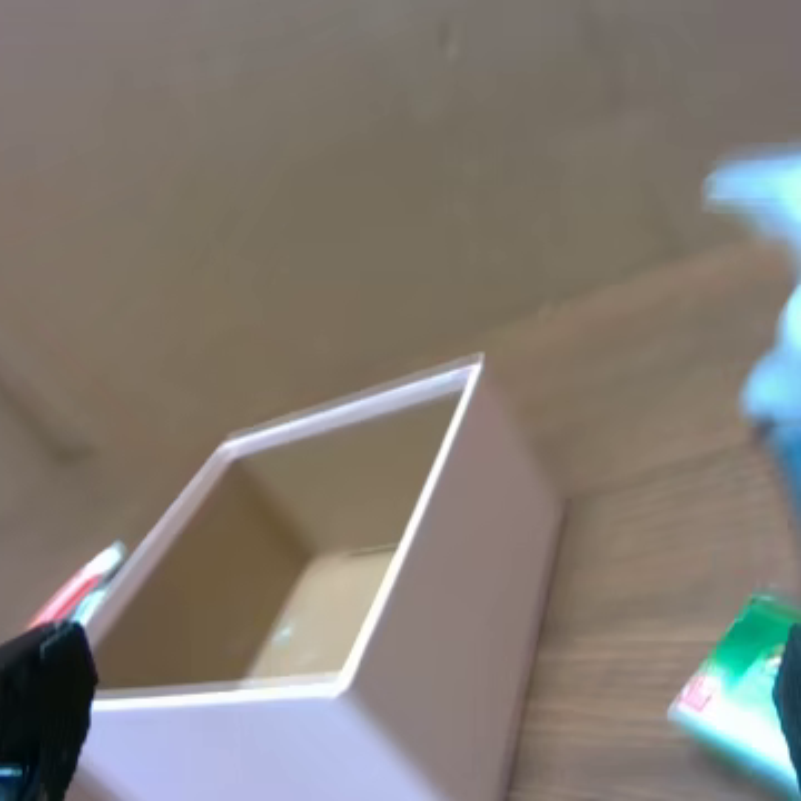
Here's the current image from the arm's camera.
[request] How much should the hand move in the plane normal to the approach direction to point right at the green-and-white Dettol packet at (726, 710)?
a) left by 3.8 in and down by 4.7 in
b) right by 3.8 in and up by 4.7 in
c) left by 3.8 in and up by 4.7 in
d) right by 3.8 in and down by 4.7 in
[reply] d)
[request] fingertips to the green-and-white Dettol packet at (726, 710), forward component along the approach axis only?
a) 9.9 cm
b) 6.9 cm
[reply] a)
